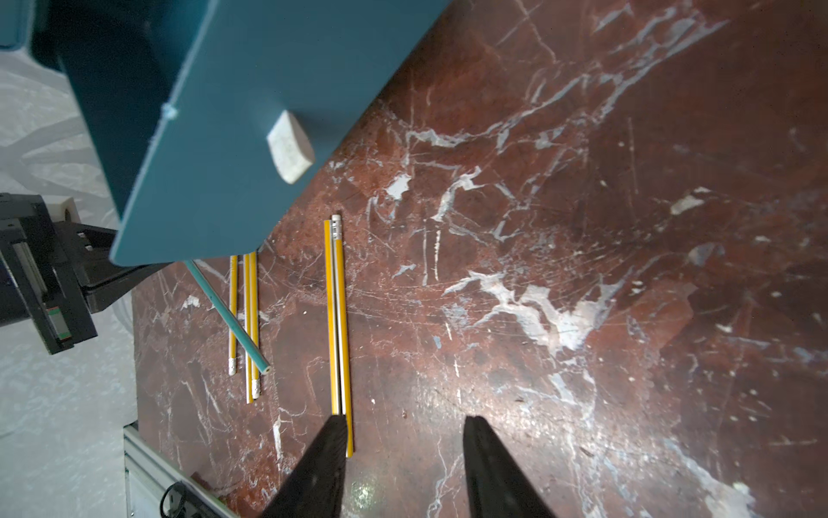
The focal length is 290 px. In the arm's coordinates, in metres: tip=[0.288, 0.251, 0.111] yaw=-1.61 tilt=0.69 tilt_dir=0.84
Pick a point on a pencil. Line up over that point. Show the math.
Pencil: at (231, 358)
Going straight down, the gripper lands at: (495, 341)
Gap right in the image ~ -0.294 m
Gap up in the image ~ -0.067 m
Image right, in the arm's axes = (cos(yaw), sin(yaw)) = (cos(-1.61), sin(-1.61)) = (-0.039, -0.999)
Image up, in the arm's axes = (-sin(yaw), cos(yaw)) = (0.999, -0.039)
Move = gap right * image right + gap up * image up = -0.294 * (-0.039, -0.999) + (-0.067) * (0.999, -0.039) = (-0.055, 0.296) m
Goal = tip + move = (0.288, 0.251) + (-0.055, 0.296) = (0.233, 0.547) m
Distance to move = sqrt((-0.055)**2 + 0.296**2) = 0.301 m
Already lined up (within 0.02 m)? 0.301 >= 0.02, so no
